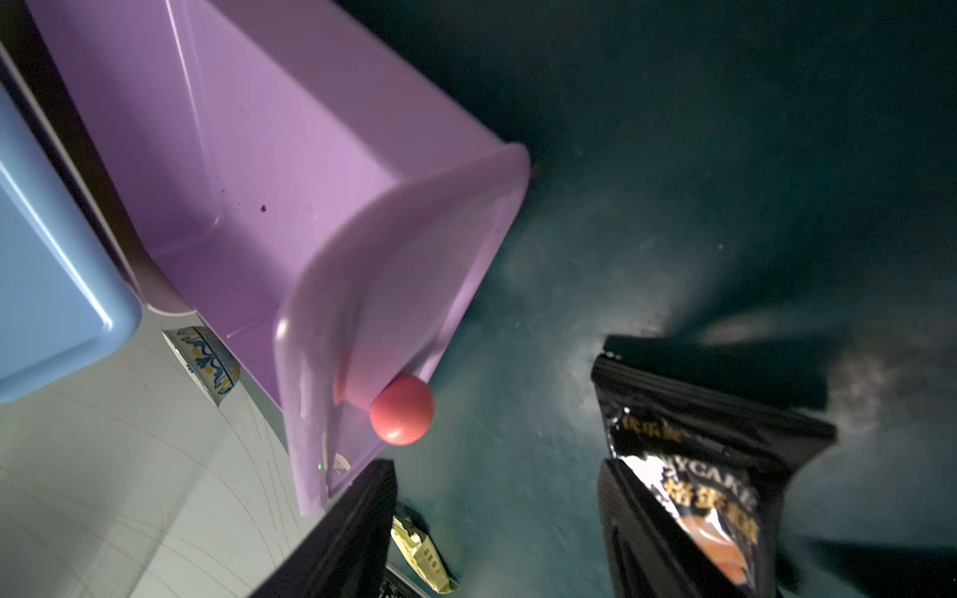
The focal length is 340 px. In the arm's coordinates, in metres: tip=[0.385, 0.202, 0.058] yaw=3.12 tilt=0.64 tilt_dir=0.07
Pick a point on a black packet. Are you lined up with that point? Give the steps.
Black packet: pixel (714, 467)
Spot straight below the gripper: (561, 382)
Offset right in the picture ~ 0.048 m
Offset up in the picture ~ 0.013 m (as if seen from straight overhead; perspective puts the point's pixel below the landing spot)
Picture right, in the arm's axes = (cos(yaw), sin(yaw)) = (cos(3.12), sin(3.12)) = (-1.000, 0.022)
Picture up, in the arm's axes = (-sin(yaw), cos(yaw)) = (-0.022, -1.000)
Move = offset right * picture right + offset up * picture up = 0.048 * (-1.000, 0.022) + 0.013 * (-0.022, -1.000) = (-0.048, -0.012) m
Goal = tip + move = (0.385, 0.202) + (-0.048, -0.012) = (0.337, 0.190) m
Distance to move = sqrt((-0.048)**2 + (-0.012)**2) = 0.049 m
Lined up (within 0.02 m)? 0.049 >= 0.02, so no
